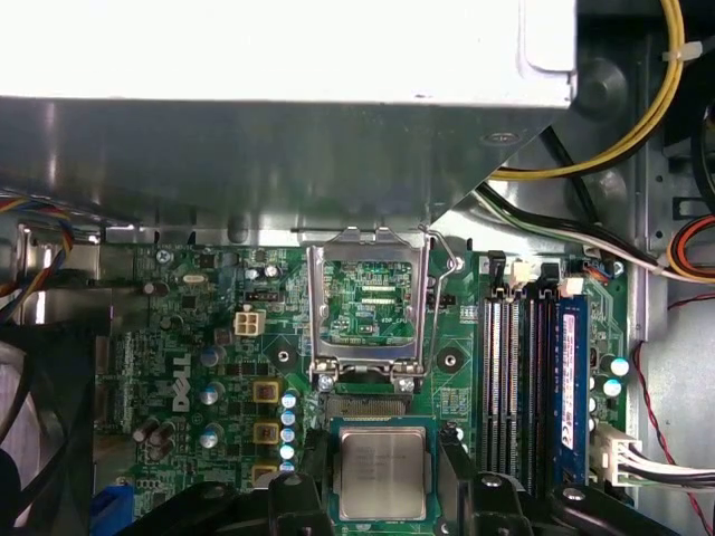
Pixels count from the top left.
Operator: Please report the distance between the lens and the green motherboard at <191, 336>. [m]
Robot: 0.200 metres
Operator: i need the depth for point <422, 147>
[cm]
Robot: 7.9 centimetres
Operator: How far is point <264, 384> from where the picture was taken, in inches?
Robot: 7.6 inches
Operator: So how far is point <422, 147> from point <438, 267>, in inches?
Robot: 4.9 inches
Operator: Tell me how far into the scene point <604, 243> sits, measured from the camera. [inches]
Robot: 7.5 inches
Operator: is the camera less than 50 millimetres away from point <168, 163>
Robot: No
